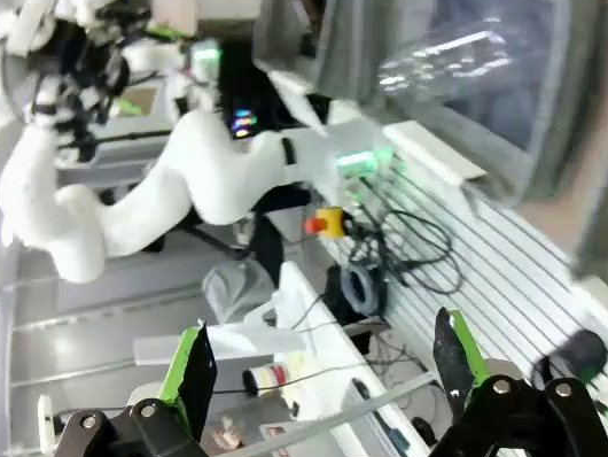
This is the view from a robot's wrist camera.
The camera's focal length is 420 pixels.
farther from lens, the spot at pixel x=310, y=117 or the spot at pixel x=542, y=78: The spot at pixel x=310, y=117
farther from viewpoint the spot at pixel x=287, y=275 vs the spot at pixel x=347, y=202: The spot at pixel x=287, y=275
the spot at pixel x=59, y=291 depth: 315.0 centimeters
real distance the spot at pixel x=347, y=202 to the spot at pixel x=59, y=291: 317.1 centimeters
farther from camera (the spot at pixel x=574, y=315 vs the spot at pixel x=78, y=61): The spot at pixel x=574, y=315
